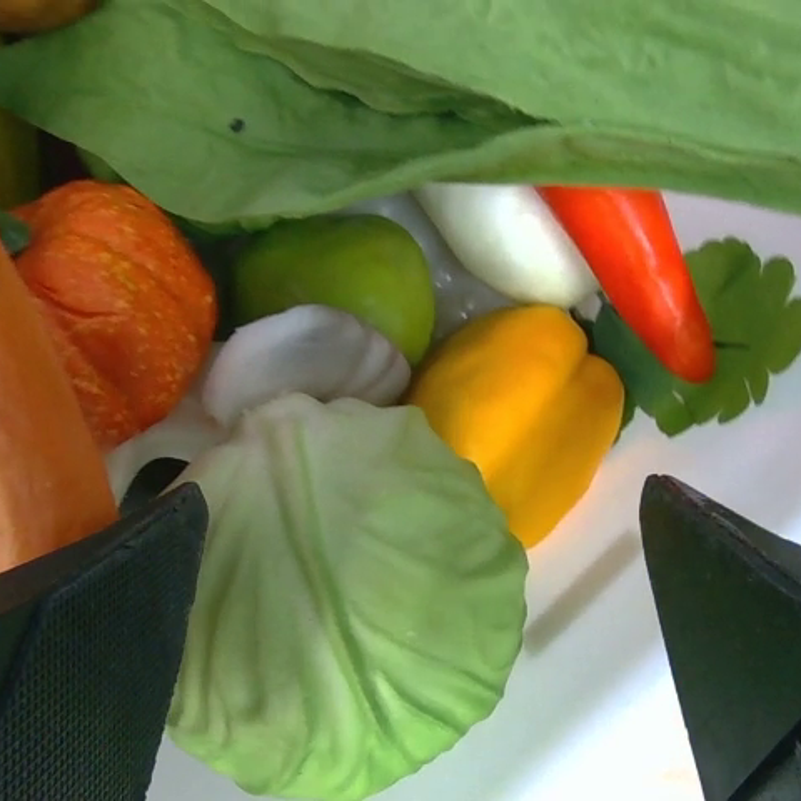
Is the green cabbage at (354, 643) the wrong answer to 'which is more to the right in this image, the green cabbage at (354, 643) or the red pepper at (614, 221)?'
yes
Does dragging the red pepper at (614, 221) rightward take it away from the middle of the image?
yes
